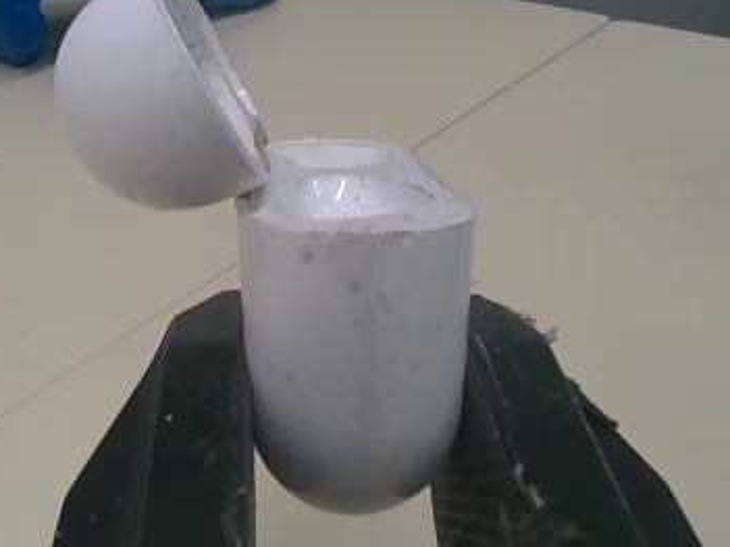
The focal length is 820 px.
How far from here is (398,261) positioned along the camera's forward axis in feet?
0.220

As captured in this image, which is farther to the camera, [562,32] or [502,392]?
[562,32]

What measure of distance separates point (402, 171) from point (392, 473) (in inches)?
1.06

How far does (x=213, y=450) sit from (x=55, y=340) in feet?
0.792

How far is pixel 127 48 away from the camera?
6.7 centimetres

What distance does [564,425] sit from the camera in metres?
0.069

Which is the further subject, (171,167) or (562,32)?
(562,32)

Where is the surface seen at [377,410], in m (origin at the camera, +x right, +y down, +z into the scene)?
(0.001, 0.012, 0.071)

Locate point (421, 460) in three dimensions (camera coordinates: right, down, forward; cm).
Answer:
(0.5, 1.7, 7.4)

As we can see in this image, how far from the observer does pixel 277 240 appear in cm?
6.8

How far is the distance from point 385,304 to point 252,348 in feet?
0.047

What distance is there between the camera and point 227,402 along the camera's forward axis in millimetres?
69

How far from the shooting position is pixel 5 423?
247 millimetres

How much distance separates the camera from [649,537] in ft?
0.211

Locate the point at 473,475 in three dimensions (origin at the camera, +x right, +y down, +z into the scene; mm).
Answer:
(9, 17, 72)

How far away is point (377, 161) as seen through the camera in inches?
2.98

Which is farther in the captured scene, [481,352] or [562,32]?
[562,32]

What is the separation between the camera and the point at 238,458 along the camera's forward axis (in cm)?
6.4

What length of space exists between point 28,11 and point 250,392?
1.732 ft
